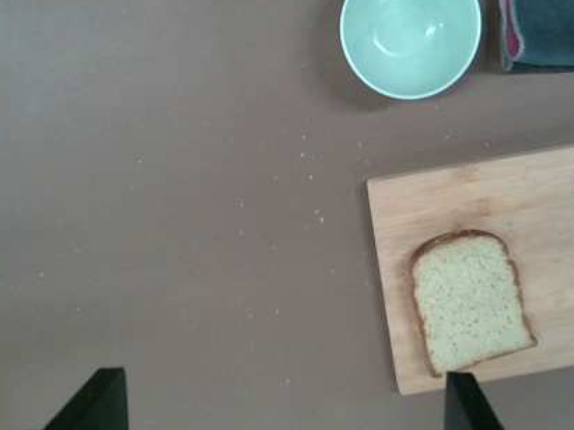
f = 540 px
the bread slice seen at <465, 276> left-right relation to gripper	right
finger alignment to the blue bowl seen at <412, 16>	right 9.1 cm, up 17.5 cm
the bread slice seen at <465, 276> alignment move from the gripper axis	right 15.0 cm, down 7.0 cm
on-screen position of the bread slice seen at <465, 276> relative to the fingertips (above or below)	above
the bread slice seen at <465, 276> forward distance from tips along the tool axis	36.0 cm
